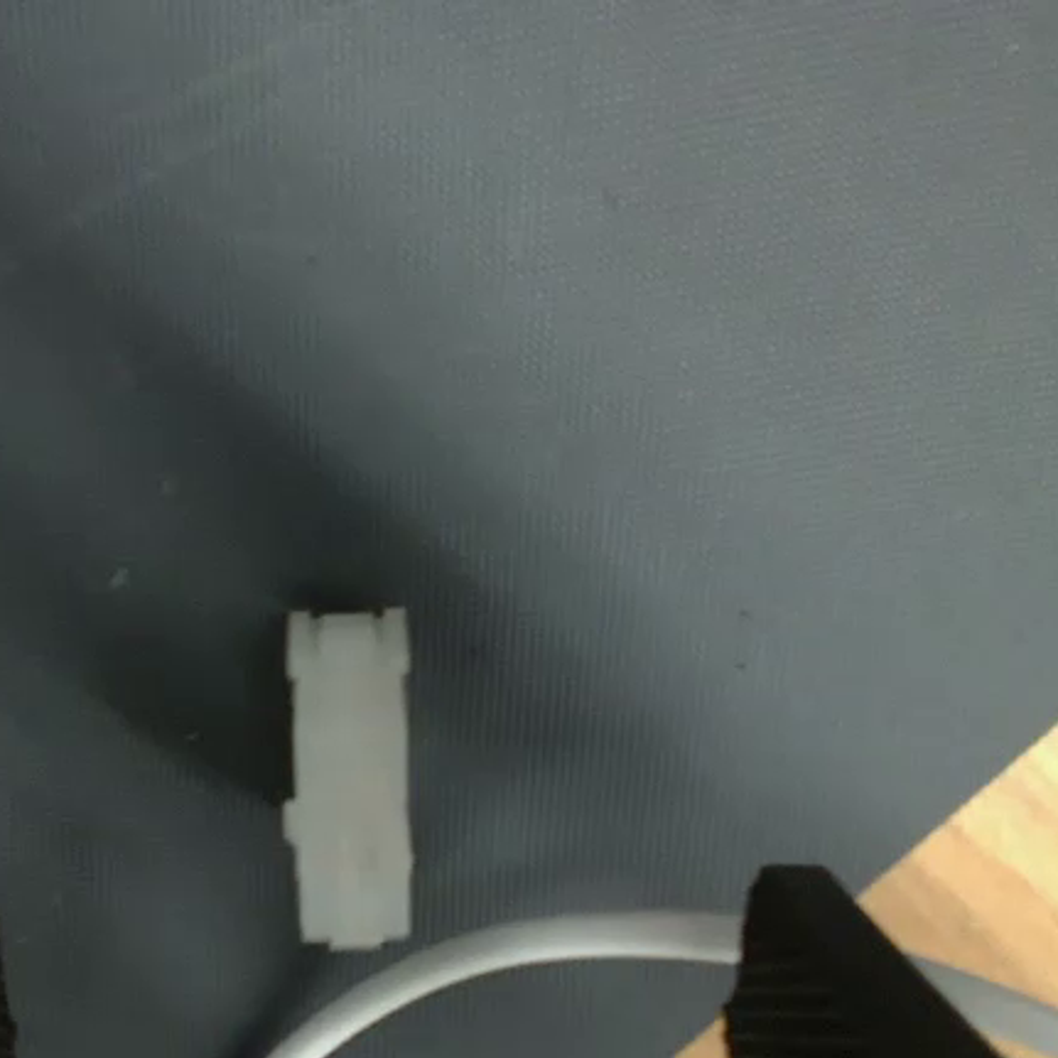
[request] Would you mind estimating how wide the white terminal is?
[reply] around 1.0 centimeters
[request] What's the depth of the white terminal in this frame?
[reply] around 14.1 centimeters
